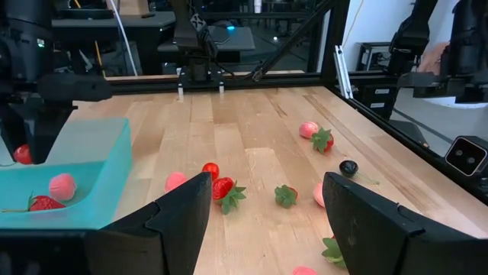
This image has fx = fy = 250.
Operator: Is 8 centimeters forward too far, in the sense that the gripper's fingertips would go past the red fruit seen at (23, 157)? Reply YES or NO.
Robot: NO.
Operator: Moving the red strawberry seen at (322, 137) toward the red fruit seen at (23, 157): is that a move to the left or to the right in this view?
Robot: Left.
